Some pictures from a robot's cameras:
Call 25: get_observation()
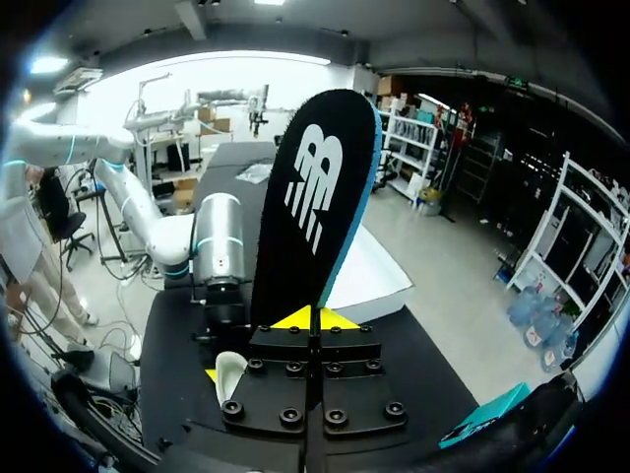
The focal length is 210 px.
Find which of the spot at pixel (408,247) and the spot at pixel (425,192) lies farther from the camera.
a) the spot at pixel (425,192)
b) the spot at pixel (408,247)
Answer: a) the spot at pixel (425,192)
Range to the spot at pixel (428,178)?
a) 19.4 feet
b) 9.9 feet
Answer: b) 9.9 feet
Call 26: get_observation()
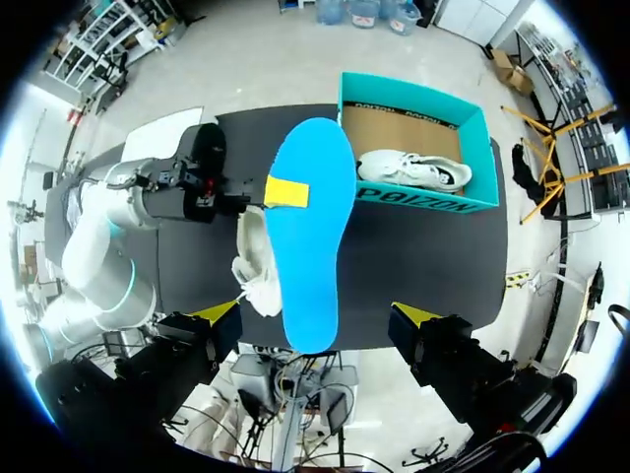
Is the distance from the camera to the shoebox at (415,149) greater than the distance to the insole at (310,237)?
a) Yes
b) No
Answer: a) Yes
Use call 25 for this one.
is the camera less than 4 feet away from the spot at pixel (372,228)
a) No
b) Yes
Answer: a) No
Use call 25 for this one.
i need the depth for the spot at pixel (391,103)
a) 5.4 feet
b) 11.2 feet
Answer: b) 11.2 feet
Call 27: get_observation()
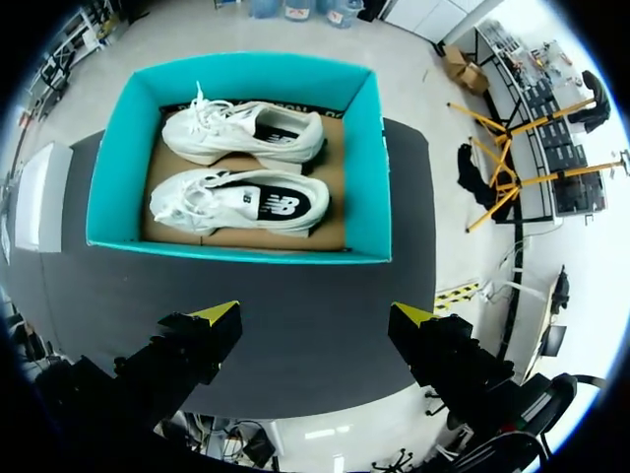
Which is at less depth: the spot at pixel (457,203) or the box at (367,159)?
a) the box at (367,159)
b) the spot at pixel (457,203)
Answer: a) the box at (367,159)
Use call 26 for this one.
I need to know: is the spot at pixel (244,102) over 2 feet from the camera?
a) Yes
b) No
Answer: a) Yes
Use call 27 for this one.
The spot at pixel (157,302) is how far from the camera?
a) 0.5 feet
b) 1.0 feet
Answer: b) 1.0 feet
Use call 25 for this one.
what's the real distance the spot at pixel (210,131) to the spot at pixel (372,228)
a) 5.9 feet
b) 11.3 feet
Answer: b) 11.3 feet
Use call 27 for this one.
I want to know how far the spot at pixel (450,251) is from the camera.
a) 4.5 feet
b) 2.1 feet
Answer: a) 4.5 feet
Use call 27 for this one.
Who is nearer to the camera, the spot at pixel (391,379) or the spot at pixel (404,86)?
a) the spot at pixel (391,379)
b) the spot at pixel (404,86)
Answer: a) the spot at pixel (391,379)
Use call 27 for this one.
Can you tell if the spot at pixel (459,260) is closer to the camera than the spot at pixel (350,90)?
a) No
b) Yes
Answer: a) No
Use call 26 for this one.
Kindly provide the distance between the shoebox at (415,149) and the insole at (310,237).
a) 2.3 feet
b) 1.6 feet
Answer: b) 1.6 feet
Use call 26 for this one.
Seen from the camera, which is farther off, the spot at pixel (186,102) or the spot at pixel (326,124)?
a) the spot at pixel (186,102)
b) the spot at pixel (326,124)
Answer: a) the spot at pixel (186,102)
